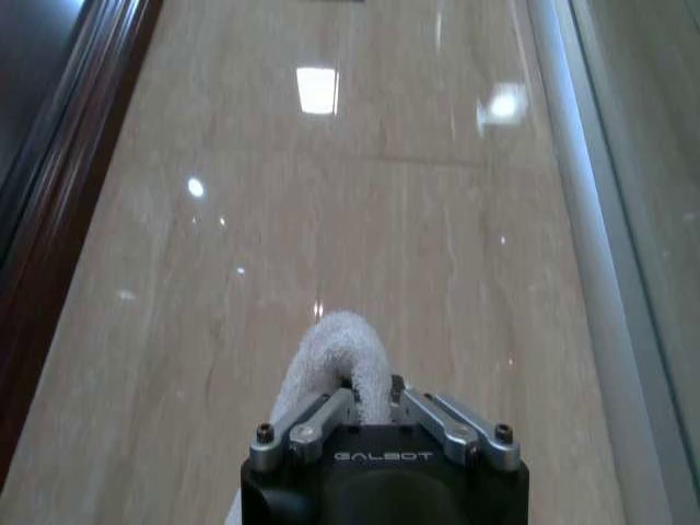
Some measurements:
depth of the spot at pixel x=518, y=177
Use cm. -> 38.9
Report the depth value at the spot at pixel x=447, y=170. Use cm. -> 39.3
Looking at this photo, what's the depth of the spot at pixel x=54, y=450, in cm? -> 29.4
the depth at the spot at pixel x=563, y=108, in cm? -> 40.3
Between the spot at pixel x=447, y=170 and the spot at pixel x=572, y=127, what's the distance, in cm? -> 14.1
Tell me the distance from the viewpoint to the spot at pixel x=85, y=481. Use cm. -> 28.6
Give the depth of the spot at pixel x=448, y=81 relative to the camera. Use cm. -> 43.9
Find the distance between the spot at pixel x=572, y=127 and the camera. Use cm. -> 38.8
